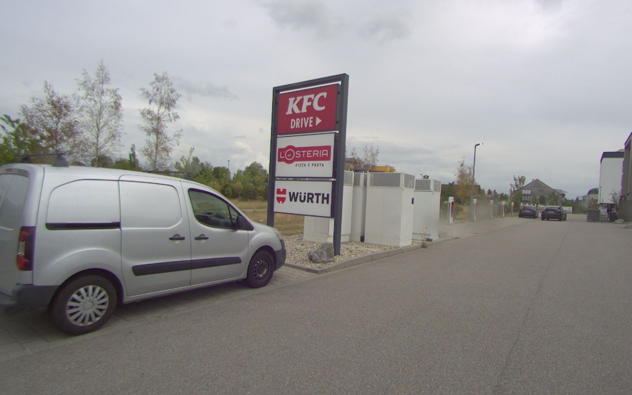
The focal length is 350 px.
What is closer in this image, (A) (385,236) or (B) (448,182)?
(A) (385,236)

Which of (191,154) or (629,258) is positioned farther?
(191,154)

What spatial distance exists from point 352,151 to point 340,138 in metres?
48.3

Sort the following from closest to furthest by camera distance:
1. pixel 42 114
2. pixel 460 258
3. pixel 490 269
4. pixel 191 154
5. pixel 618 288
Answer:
pixel 618 288, pixel 490 269, pixel 460 258, pixel 42 114, pixel 191 154

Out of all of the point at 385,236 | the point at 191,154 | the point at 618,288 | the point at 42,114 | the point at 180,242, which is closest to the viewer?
the point at 180,242

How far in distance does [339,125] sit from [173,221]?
5.00m

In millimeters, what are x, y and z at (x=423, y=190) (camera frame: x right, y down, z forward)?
(4040, -257, 13295)

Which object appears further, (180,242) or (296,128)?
(296,128)

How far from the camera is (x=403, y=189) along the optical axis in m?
11.2

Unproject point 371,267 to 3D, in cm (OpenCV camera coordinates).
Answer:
(123, 148, 783)

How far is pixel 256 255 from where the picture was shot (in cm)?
596

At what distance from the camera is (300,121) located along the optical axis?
9.36m

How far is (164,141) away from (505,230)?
22.3m

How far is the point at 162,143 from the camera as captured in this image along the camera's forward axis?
25261mm

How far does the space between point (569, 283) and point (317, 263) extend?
4.72m

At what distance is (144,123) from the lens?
969 inches

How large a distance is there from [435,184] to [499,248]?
3.42 meters

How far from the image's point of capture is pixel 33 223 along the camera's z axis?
345 cm

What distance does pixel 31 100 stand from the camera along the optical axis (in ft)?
62.5

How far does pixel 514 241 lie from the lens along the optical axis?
13389 millimetres

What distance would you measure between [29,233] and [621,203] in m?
49.4

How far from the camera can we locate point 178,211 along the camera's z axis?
465 cm

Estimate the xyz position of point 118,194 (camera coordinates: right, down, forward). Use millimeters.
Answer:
(-2318, -32, 4142)
